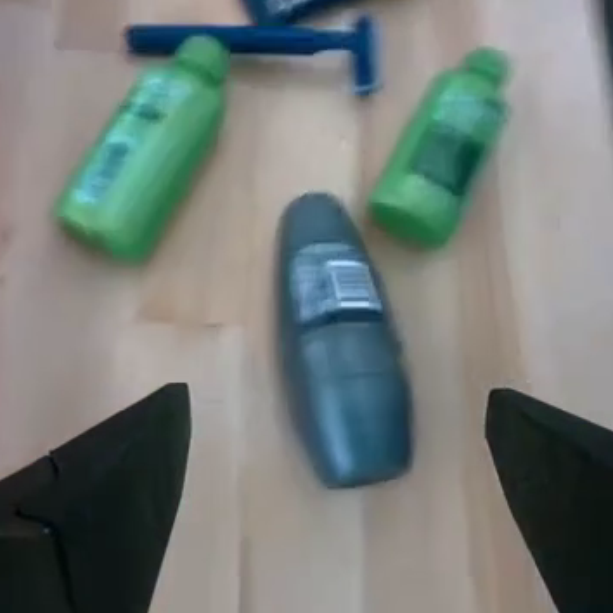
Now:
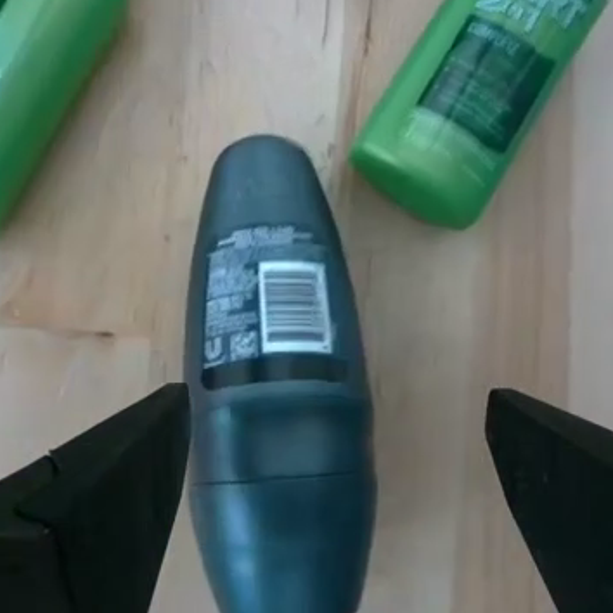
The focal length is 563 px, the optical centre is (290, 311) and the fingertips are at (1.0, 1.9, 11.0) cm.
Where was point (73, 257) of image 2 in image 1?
[190, 277]
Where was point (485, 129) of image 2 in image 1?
[449, 183]
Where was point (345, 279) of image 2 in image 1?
[374, 273]
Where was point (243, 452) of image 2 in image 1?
[331, 365]
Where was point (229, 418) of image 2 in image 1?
[320, 347]
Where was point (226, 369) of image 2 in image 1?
[316, 319]
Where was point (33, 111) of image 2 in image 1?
[175, 180]
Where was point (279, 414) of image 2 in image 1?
[352, 340]
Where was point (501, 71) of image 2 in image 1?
[454, 150]
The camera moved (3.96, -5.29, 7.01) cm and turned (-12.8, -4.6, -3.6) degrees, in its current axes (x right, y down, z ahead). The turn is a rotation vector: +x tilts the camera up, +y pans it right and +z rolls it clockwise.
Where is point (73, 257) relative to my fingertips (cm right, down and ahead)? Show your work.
Same point in image 1: (190, 277)
Lens distortion: small
With the camera's turn undone = (190, 277) rotated by (12.8, 4.6, 3.6) degrees = (240, 143)
Parallax in x = 240 - 73 = 167 px
Pixels from centre = 240 - 290 = -50 px
Depth = (focal length * move right - pixels from centre * move ahead) / parallax = (563 * 3.96 - (-50) * 7.01) / 167 = (2229.48 - (-350.5)) / 167 = 2579.98 / 167 = 15.4 cm
Right of the camera = (x - centre x) * depth / focal length = (73 - 290) * 15.4 / 563 = -5.9 cm
Down from the camera = (y - centre y) * depth / focal length = (257 - 311) * 15.4 / 563 = -1.5 cm
Offset = (right, down, depth) - fingertips = (-5.9, -1.5, 15.4) - (1.0, 1.9, 11.0) = (-6.9, -3.4, 4.4) cm
Would the fingertips close on that exact spot? no
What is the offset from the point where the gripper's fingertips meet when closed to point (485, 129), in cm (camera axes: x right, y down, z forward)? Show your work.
Same point in image 1: (449, 183)
Lens distortion: small
With the camera's turn undone = (449, 183) rotated by (12.8, 4.6, 3.6) degrees = (527, 49)
Parallax in y = 49 - 129 = -80 px
Pixels from centre = 49 - 311 = -262 px
Depth = (focal length * move down - pixels from centre * move ahead) / parallax = (563 * (-5.29) - (-262) * 7.01) / (-80) = (-2978.27 - (-1836.62)) / (-80) = -1141.65 / (-80) = 14.3 cm
Right of the camera = (x - centre x) * depth / focal length = (485 - 290) * 14.3 / 563 = 5.0 cm
Down from the camera = (y - centre y) * depth / focal length = (129 - 311) * 14.3 / 563 = -4.6 cm
Offset = (right, down, depth) - fingertips = (5.0, -4.6, 14.3) - (1.0, 1.9, 11.0) = (4.0, -6.5, 3.3) cm
Would the fingertips close on that exact spot? no
